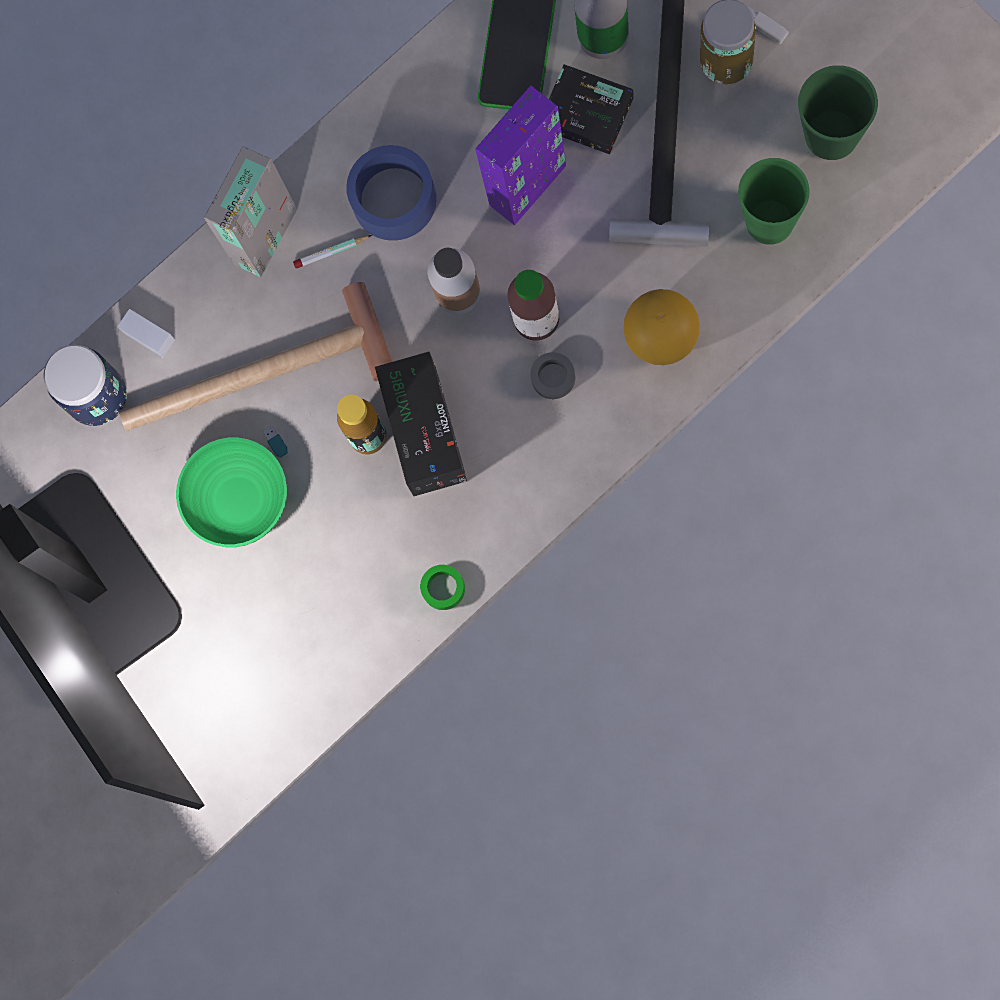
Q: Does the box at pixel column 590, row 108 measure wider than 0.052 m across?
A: yes
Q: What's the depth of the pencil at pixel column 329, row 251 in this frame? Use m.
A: approx. 2.53 m
